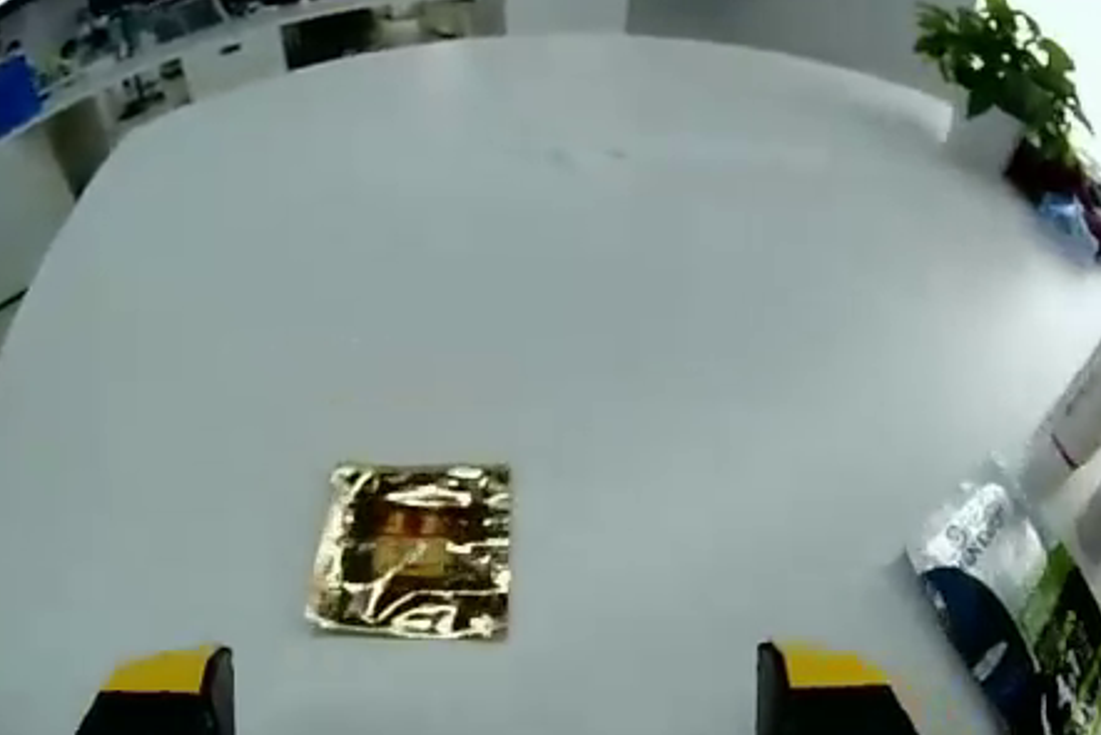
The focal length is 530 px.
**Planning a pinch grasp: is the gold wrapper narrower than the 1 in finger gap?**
Nope.

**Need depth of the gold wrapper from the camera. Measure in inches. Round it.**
7 in.

